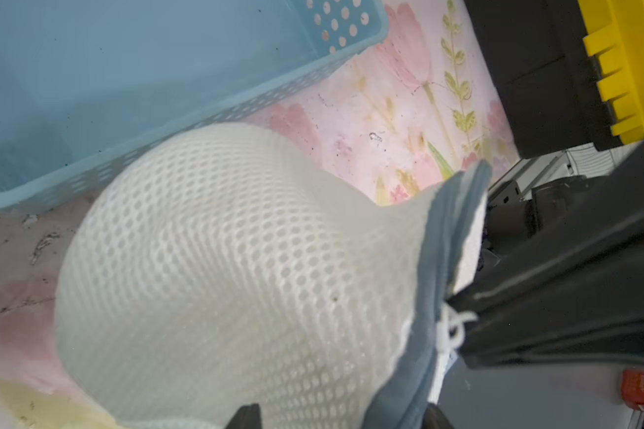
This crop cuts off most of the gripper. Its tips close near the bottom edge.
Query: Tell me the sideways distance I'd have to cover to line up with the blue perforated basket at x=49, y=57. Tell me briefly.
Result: It comes to 19.0 centimetres left.
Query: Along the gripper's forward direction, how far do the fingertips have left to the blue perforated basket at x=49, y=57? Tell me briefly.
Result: Something like 18.4 centimetres.
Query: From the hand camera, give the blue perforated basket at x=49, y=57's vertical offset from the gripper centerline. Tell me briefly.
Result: I'd say 8.7 centimetres up.
